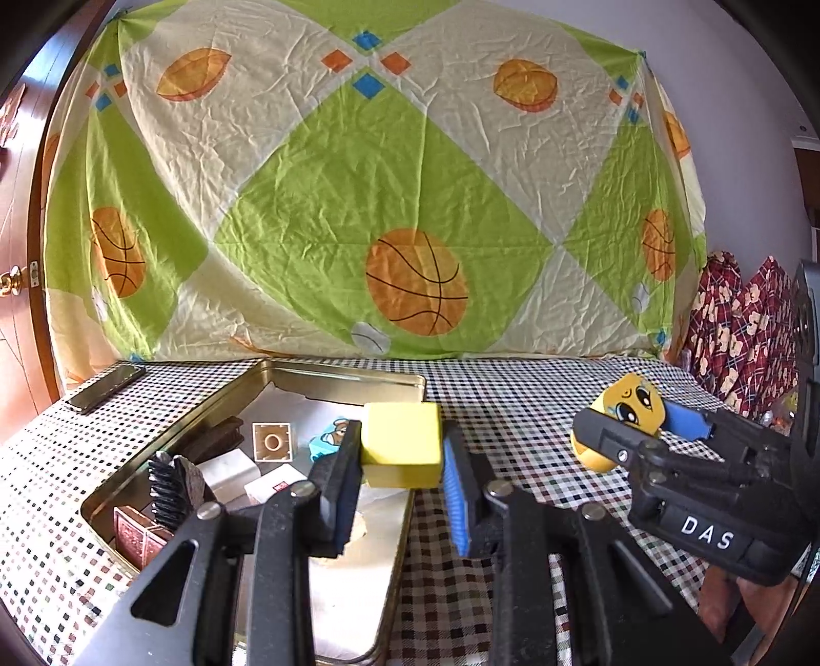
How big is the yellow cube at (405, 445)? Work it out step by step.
True size ≈ 2.7 cm
Edge pixels: (362, 445), (441, 445)
Size in the image = 441 - 362 = 79 px
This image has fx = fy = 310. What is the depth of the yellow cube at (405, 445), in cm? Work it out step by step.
Distance = focal length × true size / size in the image = 310 × 2.7 / 79 = 10.6 cm
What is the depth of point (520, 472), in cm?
25.3
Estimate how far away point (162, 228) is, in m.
0.358
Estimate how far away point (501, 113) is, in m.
0.372
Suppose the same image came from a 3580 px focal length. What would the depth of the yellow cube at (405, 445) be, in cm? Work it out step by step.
Distance = focal length × true size / size in the image = 3580 × 2.7 / 79 = 122.4 cm
